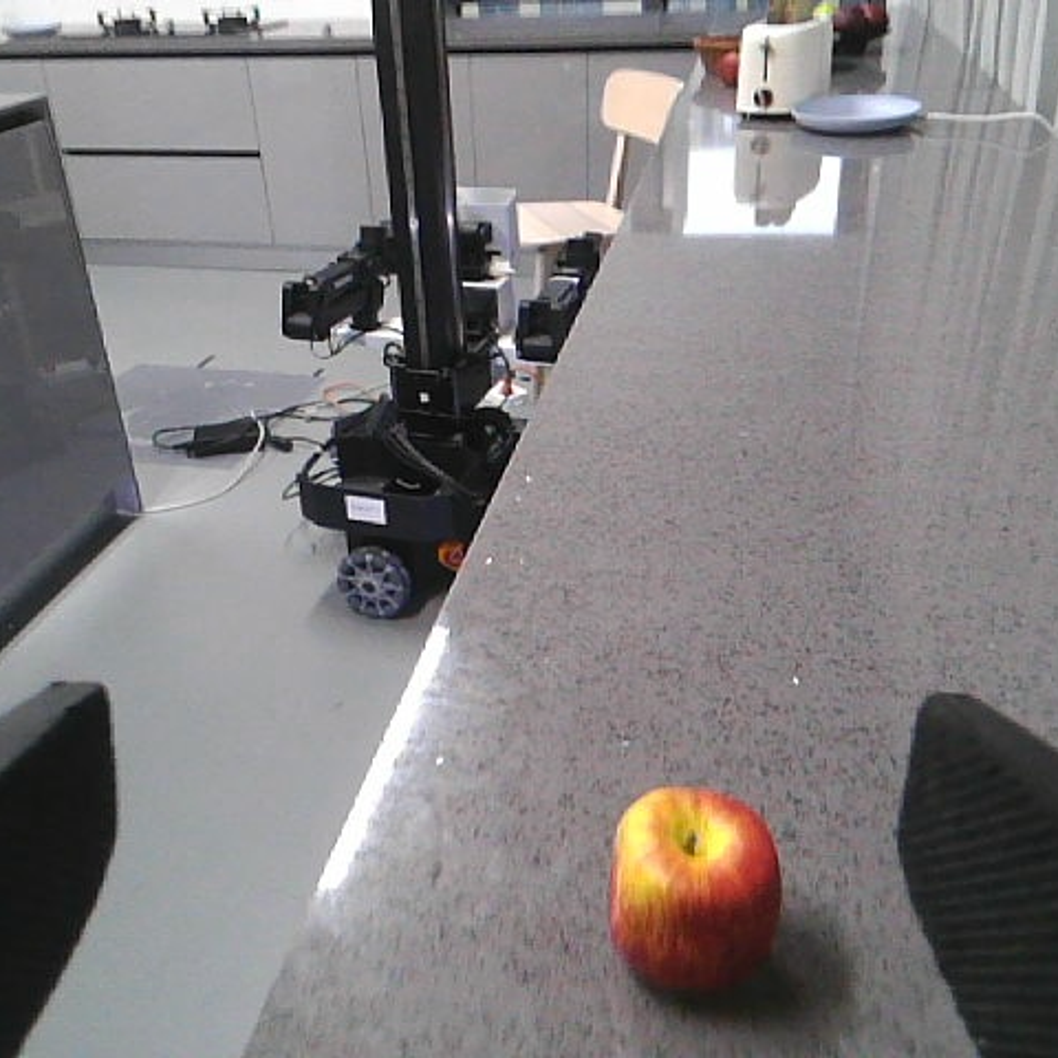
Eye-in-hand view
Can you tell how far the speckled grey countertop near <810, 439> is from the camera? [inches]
34.6 inches
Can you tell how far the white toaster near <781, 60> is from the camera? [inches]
80.7 inches
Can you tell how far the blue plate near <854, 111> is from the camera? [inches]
80.4 inches
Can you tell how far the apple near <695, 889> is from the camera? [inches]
15.9 inches
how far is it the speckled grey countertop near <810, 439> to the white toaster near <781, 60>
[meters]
1.427 meters
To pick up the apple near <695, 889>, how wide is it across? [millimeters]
65 millimeters
